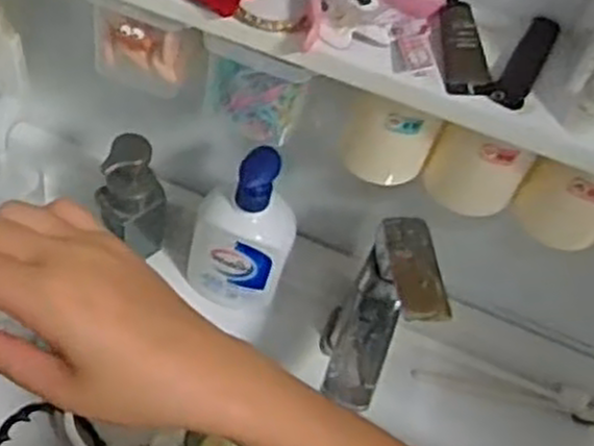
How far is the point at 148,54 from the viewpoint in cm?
57.5

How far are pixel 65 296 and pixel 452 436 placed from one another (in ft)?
1.888

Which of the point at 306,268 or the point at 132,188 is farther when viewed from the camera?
the point at 306,268

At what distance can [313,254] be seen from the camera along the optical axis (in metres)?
0.816

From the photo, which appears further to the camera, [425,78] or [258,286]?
[258,286]

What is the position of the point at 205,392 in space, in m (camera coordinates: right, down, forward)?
(-0.036, 0.067, 0.317)

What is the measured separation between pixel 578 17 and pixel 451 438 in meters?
0.404

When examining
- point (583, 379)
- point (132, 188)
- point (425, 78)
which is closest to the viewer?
point (425, 78)

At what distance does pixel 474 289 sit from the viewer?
82.1cm

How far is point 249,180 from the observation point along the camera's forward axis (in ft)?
2.214

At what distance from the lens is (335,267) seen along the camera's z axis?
81.3 cm

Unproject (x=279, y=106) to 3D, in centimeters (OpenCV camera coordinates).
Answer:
(-1.4, -7.9, 57.4)

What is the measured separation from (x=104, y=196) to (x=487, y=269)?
1.209 feet

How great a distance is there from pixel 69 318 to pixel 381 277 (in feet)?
1.373

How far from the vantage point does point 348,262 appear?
808 millimetres

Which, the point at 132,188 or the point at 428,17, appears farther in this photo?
the point at 132,188

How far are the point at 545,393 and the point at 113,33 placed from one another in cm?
51.7

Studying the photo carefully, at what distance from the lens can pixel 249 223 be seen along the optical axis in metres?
0.712

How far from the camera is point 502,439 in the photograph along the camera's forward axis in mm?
773

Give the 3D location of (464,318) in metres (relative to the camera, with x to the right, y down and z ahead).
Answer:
(0.156, 0.093, 0.811)

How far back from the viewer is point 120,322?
0.981 feet

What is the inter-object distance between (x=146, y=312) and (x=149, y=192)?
1.427 feet

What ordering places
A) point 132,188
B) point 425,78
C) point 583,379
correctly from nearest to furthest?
point 425,78
point 132,188
point 583,379
